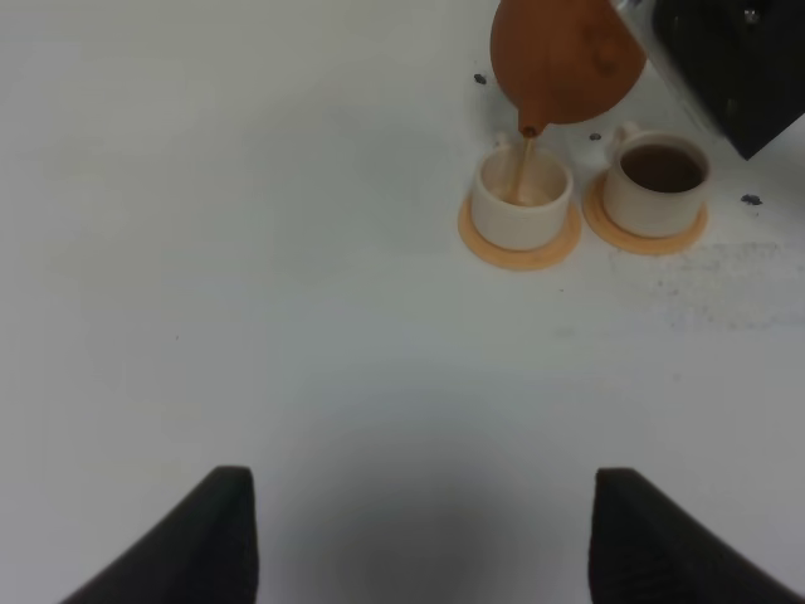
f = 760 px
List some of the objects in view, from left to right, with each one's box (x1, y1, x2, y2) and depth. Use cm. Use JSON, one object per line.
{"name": "round wooden coaster", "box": [458, 198, 581, 271], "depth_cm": 44.2}
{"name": "white cup", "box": [472, 145, 574, 250], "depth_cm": 42.4}
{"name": "round wooden coaster", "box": [582, 172, 708, 255], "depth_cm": 46.1}
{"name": "white cup", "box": [604, 122, 712, 238], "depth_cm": 43.4}

